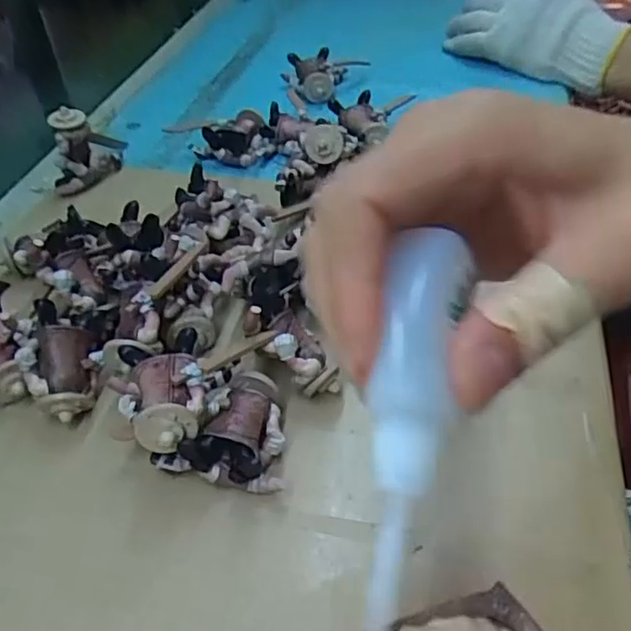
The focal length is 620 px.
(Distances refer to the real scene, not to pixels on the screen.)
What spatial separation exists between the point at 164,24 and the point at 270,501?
4.465 feet

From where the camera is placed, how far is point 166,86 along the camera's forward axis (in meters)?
0.622

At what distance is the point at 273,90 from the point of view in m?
0.607

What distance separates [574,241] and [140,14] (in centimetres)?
143.0

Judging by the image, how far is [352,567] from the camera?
25.7cm

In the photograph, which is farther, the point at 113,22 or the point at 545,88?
the point at 113,22

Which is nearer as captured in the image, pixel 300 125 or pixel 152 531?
pixel 152 531

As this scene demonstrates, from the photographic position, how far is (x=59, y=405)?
12.14 inches

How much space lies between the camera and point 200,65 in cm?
65.3

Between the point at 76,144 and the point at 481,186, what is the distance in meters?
0.400

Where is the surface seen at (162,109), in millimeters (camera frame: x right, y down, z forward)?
(-145, -195, 584)

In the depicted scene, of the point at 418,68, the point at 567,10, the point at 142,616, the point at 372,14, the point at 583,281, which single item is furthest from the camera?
the point at 372,14

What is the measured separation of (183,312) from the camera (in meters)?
0.338

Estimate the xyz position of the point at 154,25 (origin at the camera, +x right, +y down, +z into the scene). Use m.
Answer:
(-0.359, -0.649, 1.383)

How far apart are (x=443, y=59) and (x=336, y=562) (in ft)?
1.770

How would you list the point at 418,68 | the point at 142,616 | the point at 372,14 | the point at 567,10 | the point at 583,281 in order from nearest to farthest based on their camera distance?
the point at 583,281, the point at 142,616, the point at 567,10, the point at 418,68, the point at 372,14

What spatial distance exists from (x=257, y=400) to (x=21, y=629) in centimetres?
13.5

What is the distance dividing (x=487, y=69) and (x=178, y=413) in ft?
1.613

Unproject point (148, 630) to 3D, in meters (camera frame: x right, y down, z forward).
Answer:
(-0.067, 0.126, 0.247)

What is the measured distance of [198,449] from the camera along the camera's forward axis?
27.8 cm

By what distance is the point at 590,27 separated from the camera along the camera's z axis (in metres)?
0.560

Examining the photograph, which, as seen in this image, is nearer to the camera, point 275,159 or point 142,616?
point 142,616

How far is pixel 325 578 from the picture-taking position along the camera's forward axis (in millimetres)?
256
